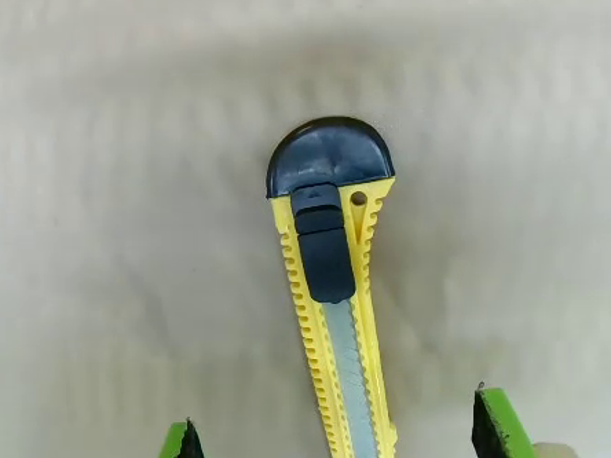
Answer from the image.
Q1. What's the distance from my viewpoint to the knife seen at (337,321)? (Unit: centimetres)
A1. Roughly 15.6 cm

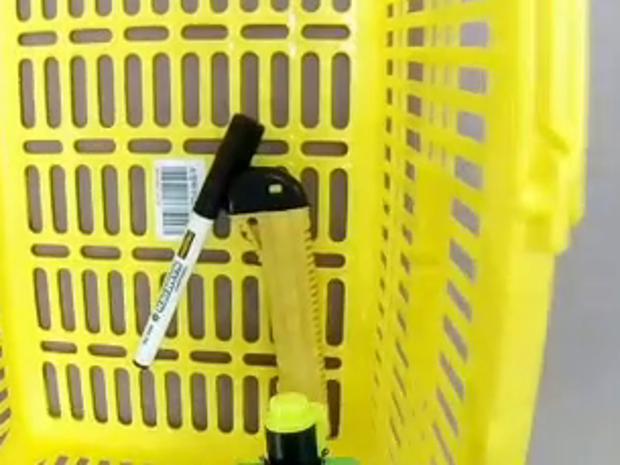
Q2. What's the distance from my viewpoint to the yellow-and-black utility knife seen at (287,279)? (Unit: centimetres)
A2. Roughly 33.5 cm

